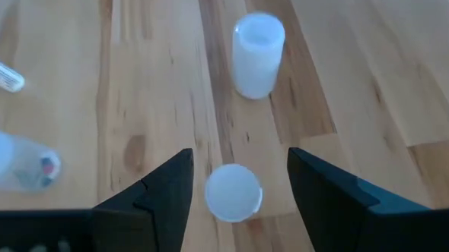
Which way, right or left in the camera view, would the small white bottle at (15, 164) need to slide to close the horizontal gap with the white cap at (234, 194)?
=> Right
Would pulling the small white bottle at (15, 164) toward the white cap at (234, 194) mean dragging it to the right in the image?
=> Yes
